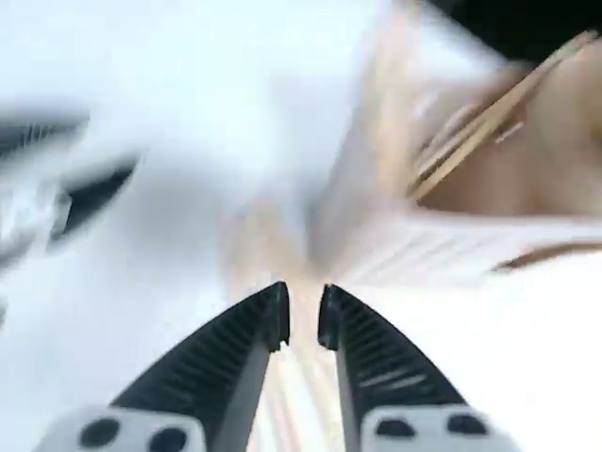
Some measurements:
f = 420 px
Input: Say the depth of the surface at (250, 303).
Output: about 12.1 cm
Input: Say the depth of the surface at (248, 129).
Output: about 33.3 cm
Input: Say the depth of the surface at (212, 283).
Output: about 29.1 cm
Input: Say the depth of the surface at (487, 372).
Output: about 29.6 cm
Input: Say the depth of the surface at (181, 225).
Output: about 30.1 cm
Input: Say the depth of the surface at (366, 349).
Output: about 10.1 cm
